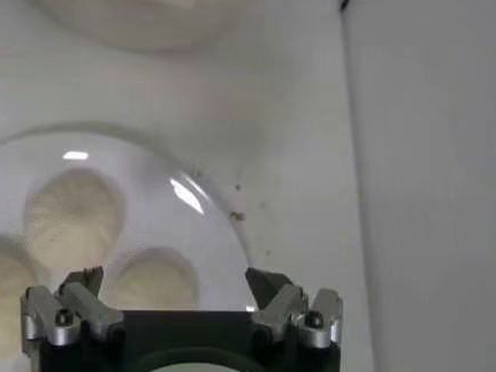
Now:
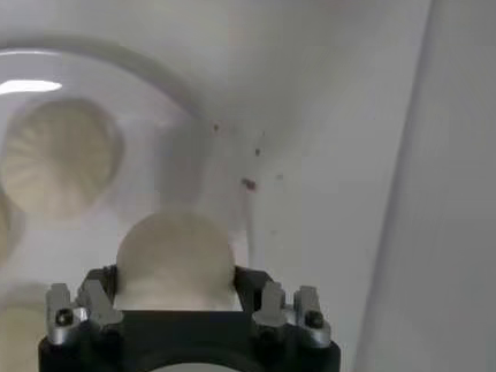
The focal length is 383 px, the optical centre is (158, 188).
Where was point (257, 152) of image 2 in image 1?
[237, 188]
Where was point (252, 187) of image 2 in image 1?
[240, 217]
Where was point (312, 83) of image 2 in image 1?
[270, 126]
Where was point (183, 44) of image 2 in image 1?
[160, 113]
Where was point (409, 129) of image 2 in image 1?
[360, 150]
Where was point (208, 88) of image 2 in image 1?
[187, 143]
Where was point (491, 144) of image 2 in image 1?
[424, 147]
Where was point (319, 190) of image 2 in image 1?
[298, 212]
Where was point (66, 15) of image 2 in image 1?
[62, 106]
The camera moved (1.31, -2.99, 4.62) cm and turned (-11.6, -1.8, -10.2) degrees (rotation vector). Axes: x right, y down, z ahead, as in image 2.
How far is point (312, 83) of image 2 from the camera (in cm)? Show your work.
Same point in image 1: (270, 126)
Lens distortion: small
Corrected for the turn = (270, 126) rotated by (11.6, 1.8, 10.2) degrees = (306, 66)
Parallax in y = 66 - 83 = -17 px
Pixels from centre = 66 - 188 = -122 px
Depth = (focal length * move down - pixels from centre * move ahead) / parallax = (383 * (-2.99) - (-122) * 4.62) / (-17) = (-1145.17 - (-563.64)) / (-17) = -581.53 / (-17) = 34.2 cm
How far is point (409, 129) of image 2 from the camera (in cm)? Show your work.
Same point in image 1: (360, 150)
Lens distortion: small
Corrected for the turn = (360, 150) rotated by (11.6, 1.8, 10.2) degrees = (393, 108)
Parallax in y = 108 - 129 = -21 px
Pixels from centre = 108 - 188 = -80 px
Depth = (focal length * move down - pixels from centre * move ahead) / parallax = (383 * (-2.99) - (-80) * 4.62) / (-21) = (-1145.17 - (-369.6)) / (-21) = -775.57 / (-21) = 36.9 cm
